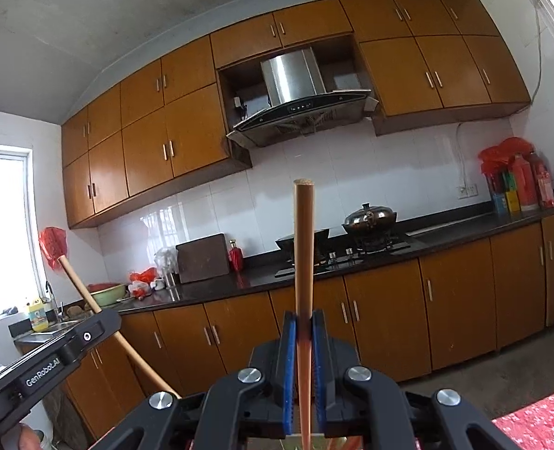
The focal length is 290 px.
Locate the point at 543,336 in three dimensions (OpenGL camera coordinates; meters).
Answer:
(1.642, -0.664, -1.099)

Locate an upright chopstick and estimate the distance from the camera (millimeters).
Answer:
(303, 260), 101 millimeters

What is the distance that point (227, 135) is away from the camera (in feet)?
5.422

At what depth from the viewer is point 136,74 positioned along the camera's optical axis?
1838 mm

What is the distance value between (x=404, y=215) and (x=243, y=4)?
1990mm

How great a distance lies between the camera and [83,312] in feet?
6.179

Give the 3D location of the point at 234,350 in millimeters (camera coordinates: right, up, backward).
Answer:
(-251, -695, -1492)

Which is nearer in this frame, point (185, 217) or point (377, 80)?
point (377, 80)

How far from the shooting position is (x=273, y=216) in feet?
6.647

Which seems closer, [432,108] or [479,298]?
[479,298]

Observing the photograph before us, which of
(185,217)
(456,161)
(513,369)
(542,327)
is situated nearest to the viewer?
(513,369)

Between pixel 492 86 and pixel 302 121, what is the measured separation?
1295 millimetres

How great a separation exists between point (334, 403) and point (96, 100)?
270.1 centimetres

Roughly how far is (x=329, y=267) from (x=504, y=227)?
38.69 inches

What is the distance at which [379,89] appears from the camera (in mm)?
1477

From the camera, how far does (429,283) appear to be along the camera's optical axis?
4.132 ft

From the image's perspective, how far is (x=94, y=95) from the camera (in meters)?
2.008

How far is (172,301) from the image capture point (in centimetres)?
157.4
